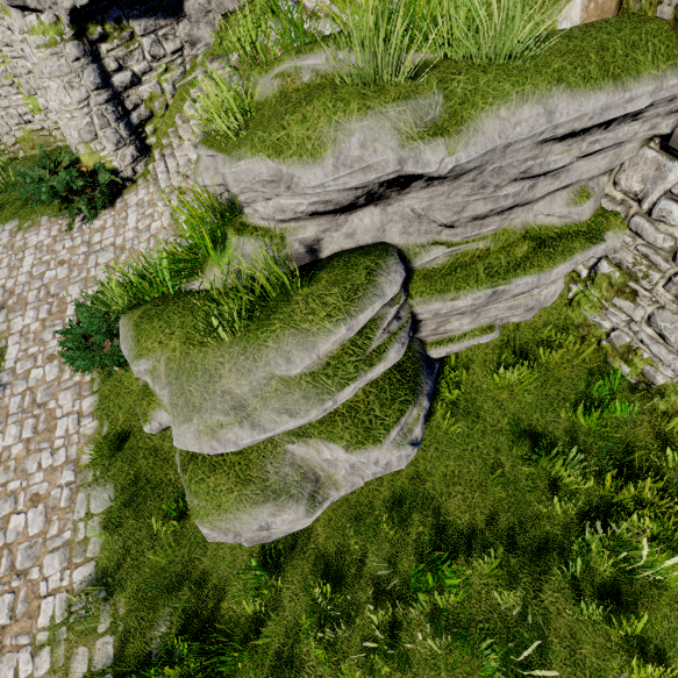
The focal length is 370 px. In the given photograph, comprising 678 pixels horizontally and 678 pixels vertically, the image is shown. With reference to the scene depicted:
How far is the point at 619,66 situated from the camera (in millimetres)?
3625

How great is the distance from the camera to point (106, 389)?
6.75 metres

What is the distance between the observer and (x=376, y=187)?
4.00 meters

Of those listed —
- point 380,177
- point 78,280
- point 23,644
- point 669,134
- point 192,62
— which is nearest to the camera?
point 380,177

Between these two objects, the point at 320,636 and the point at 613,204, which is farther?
the point at 613,204

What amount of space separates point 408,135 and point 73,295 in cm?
799

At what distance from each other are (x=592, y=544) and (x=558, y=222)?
4.00 meters

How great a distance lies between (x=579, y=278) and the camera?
5.89 m

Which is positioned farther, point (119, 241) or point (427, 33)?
point (119, 241)

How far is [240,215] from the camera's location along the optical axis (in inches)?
186

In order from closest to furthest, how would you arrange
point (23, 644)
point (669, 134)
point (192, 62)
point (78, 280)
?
point (669, 134), point (23, 644), point (78, 280), point (192, 62)

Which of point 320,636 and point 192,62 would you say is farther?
point 192,62

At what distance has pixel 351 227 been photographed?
4.54m

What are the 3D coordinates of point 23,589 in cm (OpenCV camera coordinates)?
(-450, 357, 524)

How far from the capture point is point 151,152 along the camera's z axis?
10141 millimetres

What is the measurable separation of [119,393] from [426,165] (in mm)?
6242

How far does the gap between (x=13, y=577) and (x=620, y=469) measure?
341 inches

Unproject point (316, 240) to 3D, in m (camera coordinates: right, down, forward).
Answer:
(-0.28, -1.22, 4.62)

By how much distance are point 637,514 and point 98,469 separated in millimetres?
7583

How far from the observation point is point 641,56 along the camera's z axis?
3689 millimetres

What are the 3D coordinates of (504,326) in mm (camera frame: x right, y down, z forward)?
(2772, -212, 6280)

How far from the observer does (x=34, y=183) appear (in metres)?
9.64

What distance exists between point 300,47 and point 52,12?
750 cm
